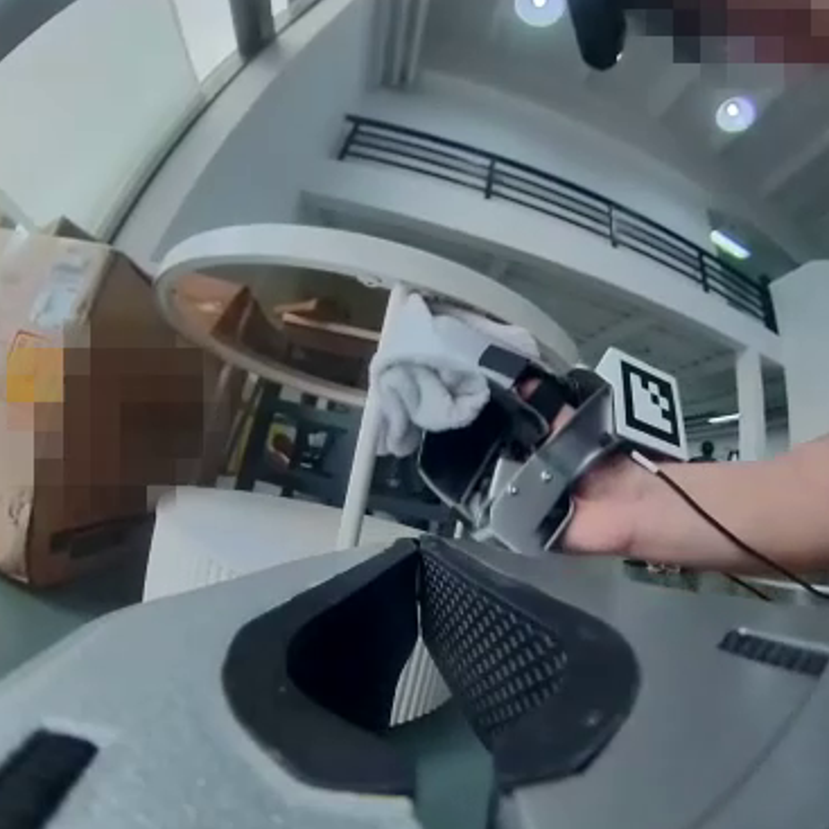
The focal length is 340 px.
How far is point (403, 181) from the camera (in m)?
2.915
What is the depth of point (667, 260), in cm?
349.1
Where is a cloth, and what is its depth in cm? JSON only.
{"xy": [428, 380], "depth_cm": 22.9}
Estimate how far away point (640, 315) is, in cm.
353.4
